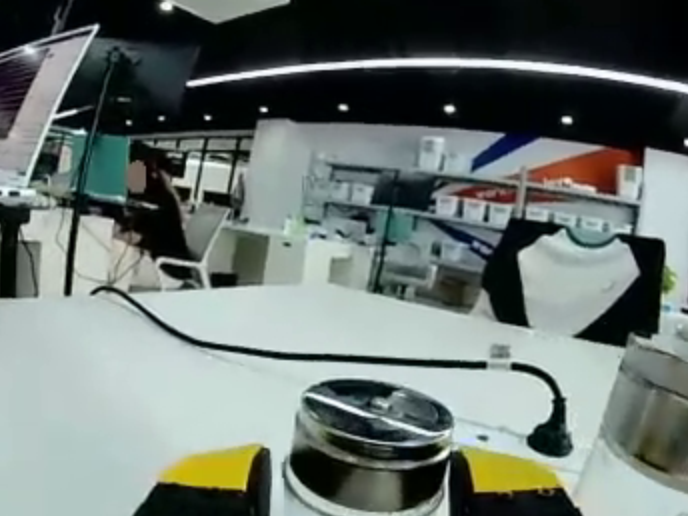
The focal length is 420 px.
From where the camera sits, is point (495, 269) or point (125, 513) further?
point (495, 269)

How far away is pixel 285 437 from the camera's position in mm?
252

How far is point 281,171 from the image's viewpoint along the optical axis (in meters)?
5.278

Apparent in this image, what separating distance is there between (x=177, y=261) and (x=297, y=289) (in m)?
1.484

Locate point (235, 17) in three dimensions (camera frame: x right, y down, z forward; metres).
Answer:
(-0.921, -2.000, 3.025)

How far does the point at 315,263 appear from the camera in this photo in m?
3.410

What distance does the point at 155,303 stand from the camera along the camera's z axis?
0.522 metres

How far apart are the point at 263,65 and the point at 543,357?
4679 millimetres

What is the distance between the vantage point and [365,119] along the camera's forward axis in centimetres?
533.2

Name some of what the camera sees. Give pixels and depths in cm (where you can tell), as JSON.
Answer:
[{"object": "small bottle", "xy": [365, 483], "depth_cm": 9.0}, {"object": "black cable", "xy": [325, 353]}]

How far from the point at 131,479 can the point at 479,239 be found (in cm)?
494.2

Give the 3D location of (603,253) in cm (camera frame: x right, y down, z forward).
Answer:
(60.7, -1.3, 86.2)

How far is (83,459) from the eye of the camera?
0.170 meters

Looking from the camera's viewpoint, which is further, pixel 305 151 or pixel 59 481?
pixel 305 151

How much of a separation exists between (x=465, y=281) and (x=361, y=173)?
191.5cm

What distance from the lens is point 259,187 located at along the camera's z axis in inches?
206.08

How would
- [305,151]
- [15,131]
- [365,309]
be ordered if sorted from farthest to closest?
[305,151]
[365,309]
[15,131]

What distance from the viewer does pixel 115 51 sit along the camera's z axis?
4.788ft
